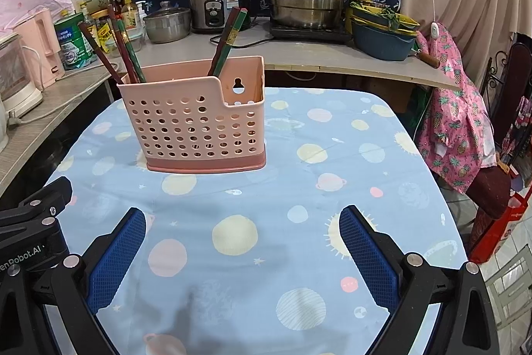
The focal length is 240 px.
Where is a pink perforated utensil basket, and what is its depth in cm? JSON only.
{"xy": [194, 122], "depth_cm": 29.0}
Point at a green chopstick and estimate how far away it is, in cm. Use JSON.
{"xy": [242, 15], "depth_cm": 21.0}
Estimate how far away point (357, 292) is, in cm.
19.0
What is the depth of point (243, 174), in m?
0.33
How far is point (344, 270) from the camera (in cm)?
21.2
